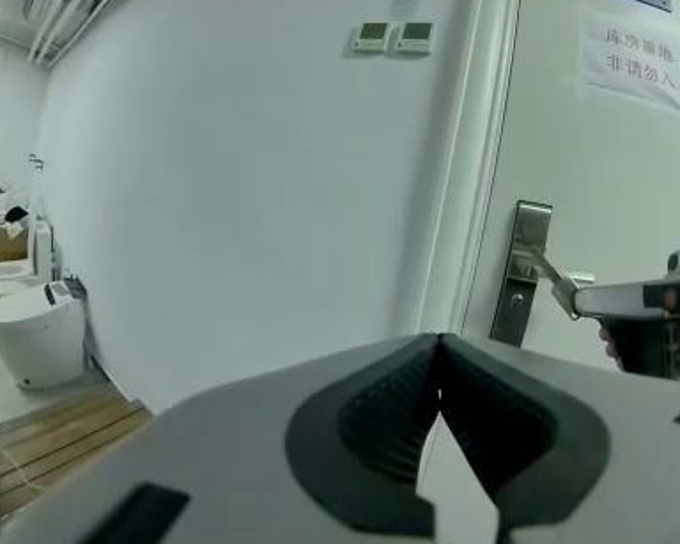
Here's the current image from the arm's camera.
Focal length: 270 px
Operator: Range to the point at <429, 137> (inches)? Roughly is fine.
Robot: 19 inches
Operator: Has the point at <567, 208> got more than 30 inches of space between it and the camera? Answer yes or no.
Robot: No
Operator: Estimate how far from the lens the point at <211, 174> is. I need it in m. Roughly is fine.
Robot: 0.79 meters
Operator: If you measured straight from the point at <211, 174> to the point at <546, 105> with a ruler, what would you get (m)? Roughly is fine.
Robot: 0.91 meters
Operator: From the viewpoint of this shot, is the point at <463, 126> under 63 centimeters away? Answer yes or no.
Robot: Yes
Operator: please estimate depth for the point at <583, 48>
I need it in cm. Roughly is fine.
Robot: 27 centimeters
